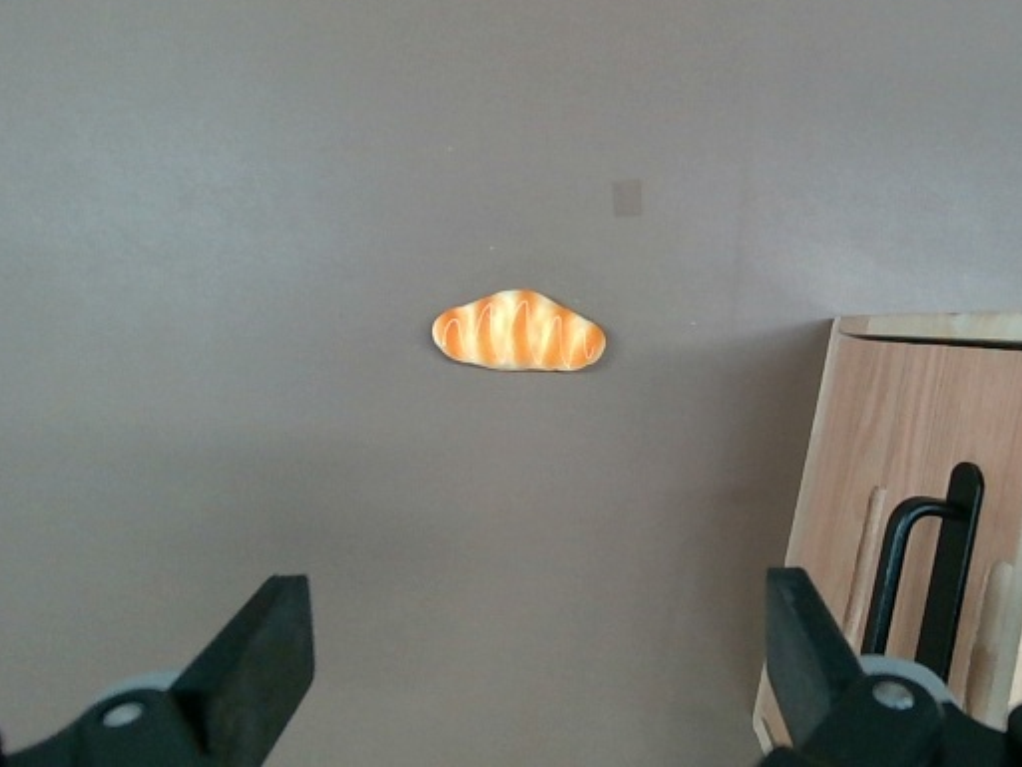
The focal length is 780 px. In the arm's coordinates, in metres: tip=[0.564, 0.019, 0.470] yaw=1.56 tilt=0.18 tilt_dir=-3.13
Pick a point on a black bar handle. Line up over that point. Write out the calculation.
Black bar handle: pixel (935, 580)
Going straight down, the gripper lands at: (576, 375)
Error right in the picture ≈ 0.179 m
Error up in the picture ≈ -0.082 m
Picture right, in the arm's axes = (cos(yaw), sin(yaw)) = (cos(1.56), sin(1.56)) = (0.011, 1.000)
Picture up, in the arm's axes = (-sin(yaw), cos(yaw)) = (-1.000, 0.011)
Move = error right * picture right + error up * picture up = 0.179 * (0.011, 1.000) + (-0.082) * (-1.000, 0.011) = (0.084, 0.178) m
New position = tip + move = (0.564, 0.019) + (0.084, 0.178) = (0.648, 0.197) m
Distance to move = sqrt(0.084^2 + 0.178^2) = 0.197 m
Lined up already (within 0.02 m)? 0.197 >= 0.02, so no
